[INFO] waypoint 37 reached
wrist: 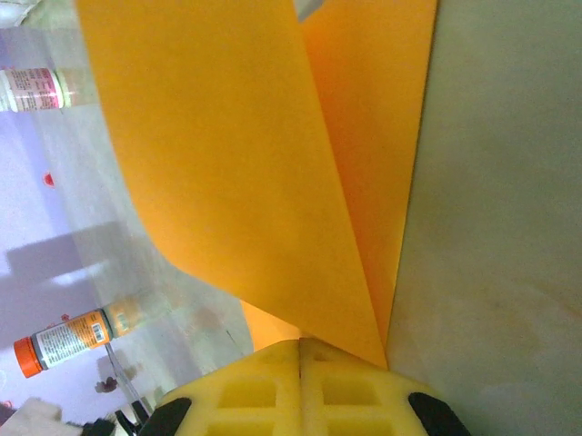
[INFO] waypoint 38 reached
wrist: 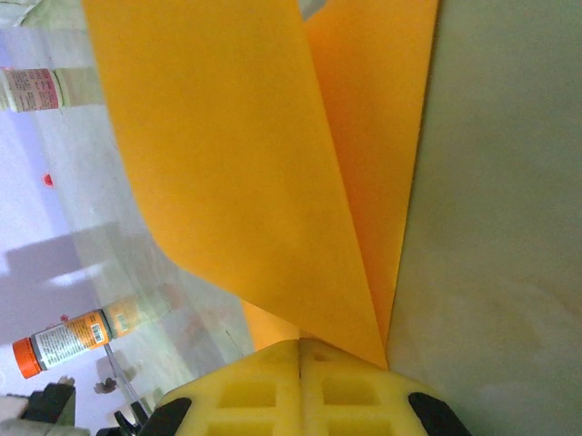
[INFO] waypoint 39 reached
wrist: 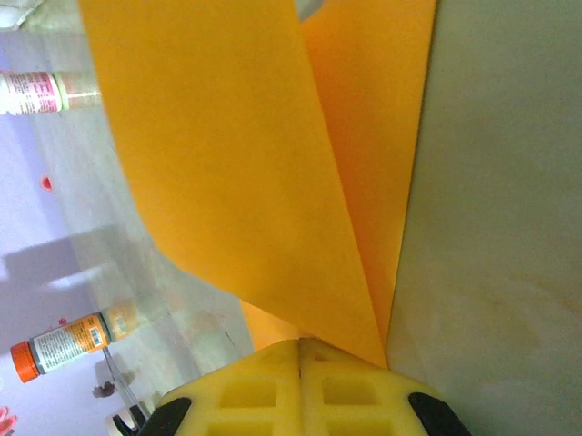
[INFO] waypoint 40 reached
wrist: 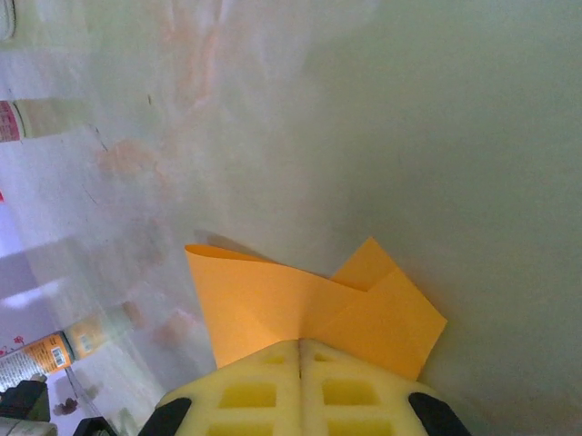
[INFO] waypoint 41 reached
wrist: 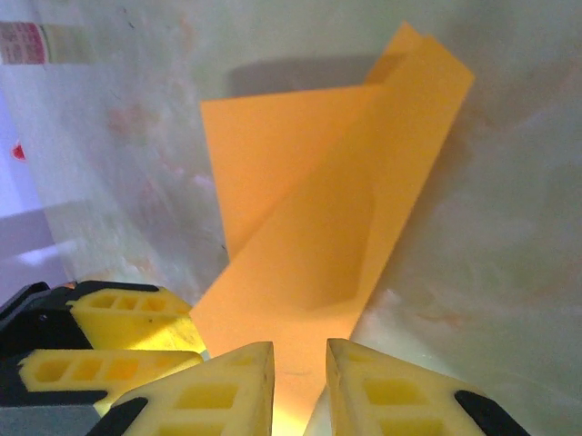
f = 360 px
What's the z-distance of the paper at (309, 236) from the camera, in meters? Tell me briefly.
The paper at (309, 236) sits 0.11 metres from the camera.
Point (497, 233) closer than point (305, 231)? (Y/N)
Y.
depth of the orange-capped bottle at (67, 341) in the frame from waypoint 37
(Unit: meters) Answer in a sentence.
The distance from the camera to the orange-capped bottle at (67, 341) in the frame from waypoint 37 is 0.48 metres.
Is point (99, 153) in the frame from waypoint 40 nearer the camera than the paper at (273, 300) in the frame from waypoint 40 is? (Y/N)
N.
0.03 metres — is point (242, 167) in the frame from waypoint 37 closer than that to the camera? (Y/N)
N.
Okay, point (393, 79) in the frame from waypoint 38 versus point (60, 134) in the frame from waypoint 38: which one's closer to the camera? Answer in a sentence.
Measured from the camera, the closer of point (393, 79) in the frame from waypoint 38 and point (60, 134) in the frame from waypoint 38 is point (393, 79) in the frame from waypoint 38.
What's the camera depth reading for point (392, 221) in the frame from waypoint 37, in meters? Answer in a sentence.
Looking through the camera, point (392, 221) in the frame from waypoint 37 is about 0.06 metres away.
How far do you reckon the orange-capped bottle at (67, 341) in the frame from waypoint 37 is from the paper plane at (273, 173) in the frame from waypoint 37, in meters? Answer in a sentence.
The straight-line distance between the orange-capped bottle at (67, 341) in the frame from waypoint 37 and the paper plane at (273, 173) in the frame from waypoint 37 is 0.54 metres.
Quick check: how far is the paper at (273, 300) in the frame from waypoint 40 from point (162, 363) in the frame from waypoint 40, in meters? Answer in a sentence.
The distance from the paper at (273, 300) in the frame from waypoint 40 to point (162, 363) in the frame from waypoint 40 is 0.13 metres.
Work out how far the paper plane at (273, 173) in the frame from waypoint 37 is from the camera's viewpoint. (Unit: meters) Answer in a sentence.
From the lens, the paper plane at (273, 173) in the frame from waypoint 37 is about 0.07 metres away.
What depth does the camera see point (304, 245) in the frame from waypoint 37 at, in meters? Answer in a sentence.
The distance from the camera to point (304, 245) in the frame from waypoint 37 is 0.07 metres.
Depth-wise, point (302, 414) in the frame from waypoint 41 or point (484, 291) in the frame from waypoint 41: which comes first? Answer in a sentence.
Weighing point (302, 414) in the frame from waypoint 41 against point (484, 291) in the frame from waypoint 41 for camera distance, the nearer is point (484, 291) in the frame from waypoint 41.
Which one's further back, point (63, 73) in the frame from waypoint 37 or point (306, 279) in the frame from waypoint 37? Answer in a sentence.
Of point (63, 73) in the frame from waypoint 37 and point (306, 279) in the frame from waypoint 37, the more distant from the viewpoint is point (63, 73) in the frame from waypoint 37.
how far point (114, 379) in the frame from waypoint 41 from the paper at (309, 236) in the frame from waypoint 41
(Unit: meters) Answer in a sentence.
The direct distance between point (114, 379) in the frame from waypoint 41 and the paper at (309, 236) in the frame from waypoint 41 works out to 0.09 metres.
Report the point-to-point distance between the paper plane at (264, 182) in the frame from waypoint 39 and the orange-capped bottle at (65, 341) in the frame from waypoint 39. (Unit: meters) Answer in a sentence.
The distance from the paper plane at (264, 182) in the frame from waypoint 39 to the orange-capped bottle at (65, 341) in the frame from waypoint 39 is 0.54 metres.
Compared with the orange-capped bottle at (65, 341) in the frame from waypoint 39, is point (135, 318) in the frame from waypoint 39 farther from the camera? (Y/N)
N.
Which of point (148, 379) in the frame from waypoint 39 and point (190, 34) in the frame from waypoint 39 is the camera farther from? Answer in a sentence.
Looking at point (148, 379) in the frame from waypoint 39 and point (190, 34) in the frame from waypoint 39, the one further back is point (148, 379) in the frame from waypoint 39.
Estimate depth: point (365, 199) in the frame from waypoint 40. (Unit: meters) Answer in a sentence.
Point (365, 199) in the frame from waypoint 40 has a depth from the camera of 0.07 metres.
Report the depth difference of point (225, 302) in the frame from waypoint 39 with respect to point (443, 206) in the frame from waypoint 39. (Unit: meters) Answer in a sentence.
The additional distance from the camera to point (225, 302) in the frame from waypoint 39, beyond point (443, 206) in the frame from waypoint 39, is 0.08 metres.
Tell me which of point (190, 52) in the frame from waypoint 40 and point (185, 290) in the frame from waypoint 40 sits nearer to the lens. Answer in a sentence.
From the camera's viewpoint, the closer of point (190, 52) in the frame from waypoint 40 and point (185, 290) in the frame from waypoint 40 is point (190, 52) in the frame from waypoint 40.
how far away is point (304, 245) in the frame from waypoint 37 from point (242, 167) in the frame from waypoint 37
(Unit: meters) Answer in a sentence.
The 3D distance between point (242, 167) in the frame from waypoint 37 and point (304, 245) in the frame from waypoint 37 comes to 0.02 metres.
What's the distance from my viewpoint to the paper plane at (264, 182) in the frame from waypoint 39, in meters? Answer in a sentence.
The paper plane at (264, 182) in the frame from waypoint 39 appears at a camera distance of 0.07 metres.
